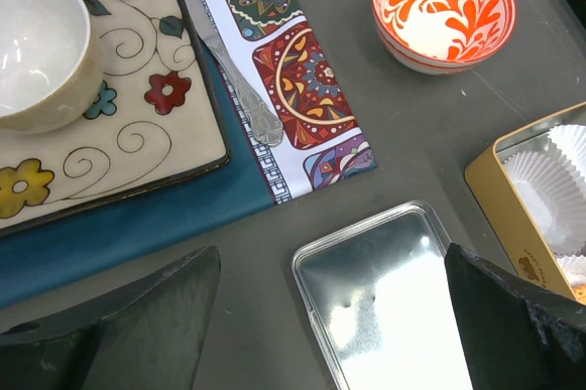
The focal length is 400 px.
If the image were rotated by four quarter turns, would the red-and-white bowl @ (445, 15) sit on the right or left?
right
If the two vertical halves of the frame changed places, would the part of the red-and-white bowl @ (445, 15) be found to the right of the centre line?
no
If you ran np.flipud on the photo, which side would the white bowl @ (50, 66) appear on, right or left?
left
